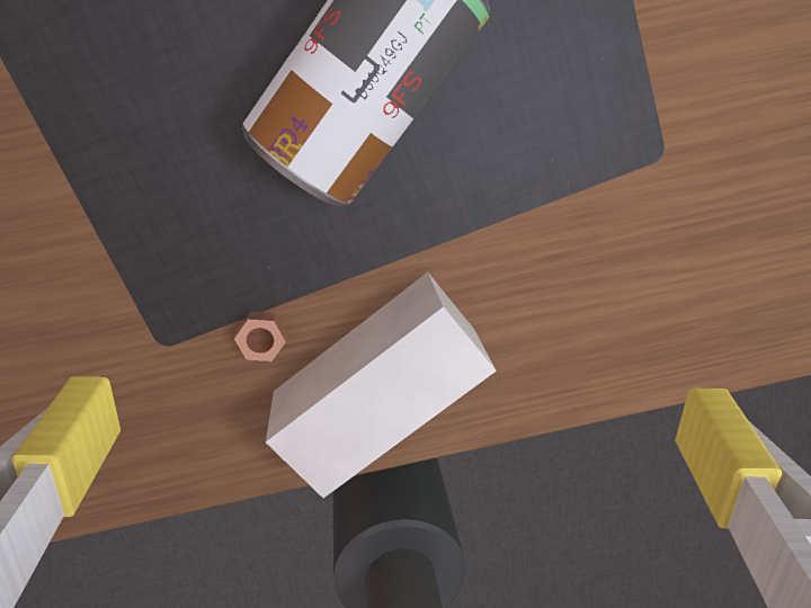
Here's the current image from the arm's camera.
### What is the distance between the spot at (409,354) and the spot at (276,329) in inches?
3.4

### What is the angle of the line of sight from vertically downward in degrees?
21

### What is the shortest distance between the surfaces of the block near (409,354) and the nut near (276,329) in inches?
0.8

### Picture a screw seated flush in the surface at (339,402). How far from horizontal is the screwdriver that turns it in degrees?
90

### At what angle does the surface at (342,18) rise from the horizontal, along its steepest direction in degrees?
43

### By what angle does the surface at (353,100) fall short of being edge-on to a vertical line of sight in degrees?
87

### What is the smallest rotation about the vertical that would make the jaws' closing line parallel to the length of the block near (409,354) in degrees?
39

